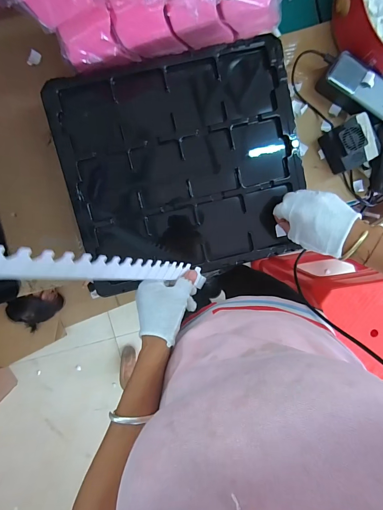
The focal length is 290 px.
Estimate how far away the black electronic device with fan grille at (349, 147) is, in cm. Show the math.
Opposite edges: (324, 158), (374, 130)
Real size ≈ 10.2 cm
Size in pixels = sqrt((374 - 324)^2 + (158 - 130)^2) = 57 px
Depth = focal length * real size / size in pixels = 290 * 10.2 / 57 = 51.9 cm
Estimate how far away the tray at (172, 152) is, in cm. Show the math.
Opposite edges: (64, 181), (296, 132)
Real size ≈ 38.2 cm
Size in pixels = sqrt((296 - 64)^2 + (181 - 132)^2) = 237 px
Depth = focal length * real size / size in pixels = 290 * 38.2 / 237 = 46.7 cm
